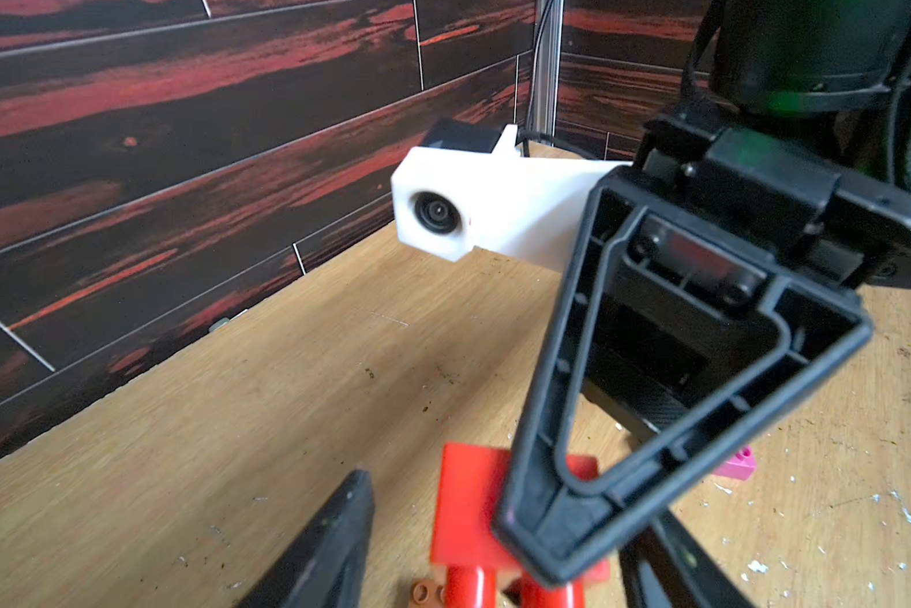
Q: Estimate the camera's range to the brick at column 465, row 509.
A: Depth: 8.3 centimeters.
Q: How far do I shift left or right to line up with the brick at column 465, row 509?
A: Probably 0.4 centimeters left.
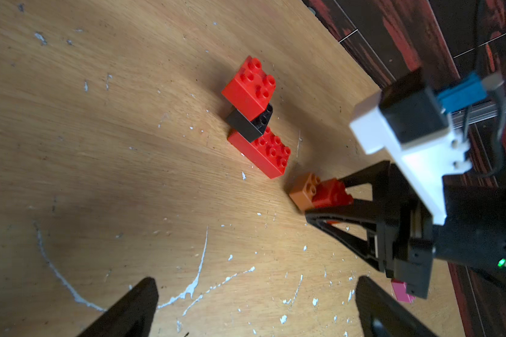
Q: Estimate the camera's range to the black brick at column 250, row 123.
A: Depth: 17.1 centimeters.
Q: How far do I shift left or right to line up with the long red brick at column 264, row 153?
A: Probably 1.3 centimeters right.
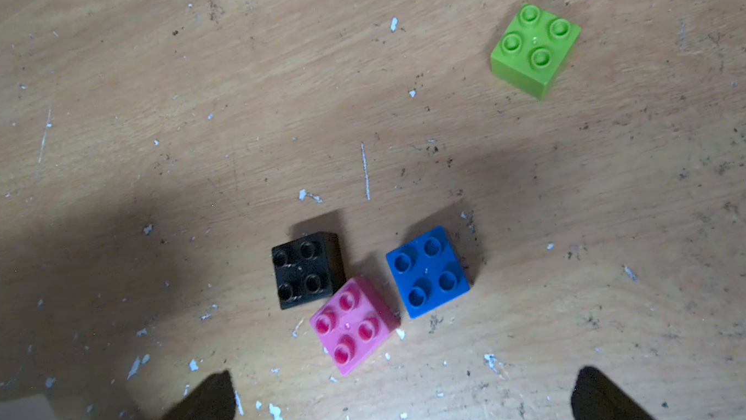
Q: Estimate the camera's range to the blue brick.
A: Depth: 17.6 centimeters.
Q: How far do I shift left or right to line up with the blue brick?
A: Probably 1.6 centimeters right.
